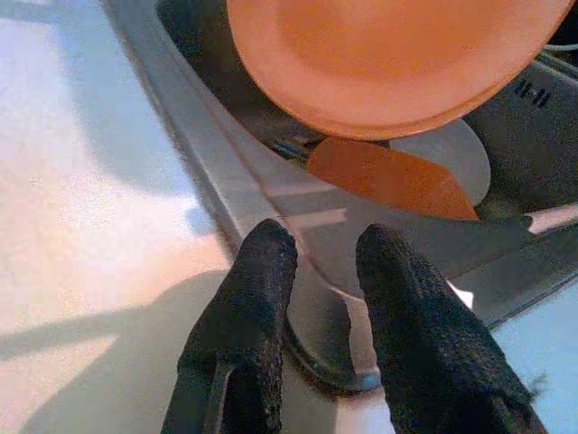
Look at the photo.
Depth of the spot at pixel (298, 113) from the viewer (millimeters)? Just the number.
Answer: 218
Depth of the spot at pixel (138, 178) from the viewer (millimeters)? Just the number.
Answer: 150
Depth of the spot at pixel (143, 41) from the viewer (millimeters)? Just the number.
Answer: 235
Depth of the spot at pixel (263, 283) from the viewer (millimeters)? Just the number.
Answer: 74
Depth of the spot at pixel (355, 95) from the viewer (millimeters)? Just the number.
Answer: 223
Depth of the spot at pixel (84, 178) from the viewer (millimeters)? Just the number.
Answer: 145
